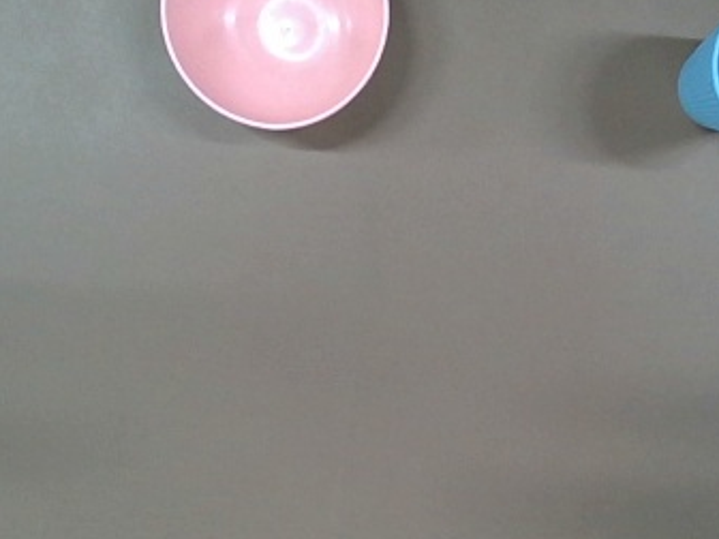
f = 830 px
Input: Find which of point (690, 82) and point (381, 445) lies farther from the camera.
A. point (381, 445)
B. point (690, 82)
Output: A. point (381, 445)
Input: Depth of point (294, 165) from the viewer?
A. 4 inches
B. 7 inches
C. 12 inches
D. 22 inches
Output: D. 22 inches
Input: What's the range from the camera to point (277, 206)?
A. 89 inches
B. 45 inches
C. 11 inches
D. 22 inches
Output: D. 22 inches
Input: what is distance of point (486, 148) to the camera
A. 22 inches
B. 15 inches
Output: A. 22 inches
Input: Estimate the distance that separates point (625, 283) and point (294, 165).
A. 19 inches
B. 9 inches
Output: B. 9 inches
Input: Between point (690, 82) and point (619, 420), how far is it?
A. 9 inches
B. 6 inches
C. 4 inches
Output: A. 9 inches
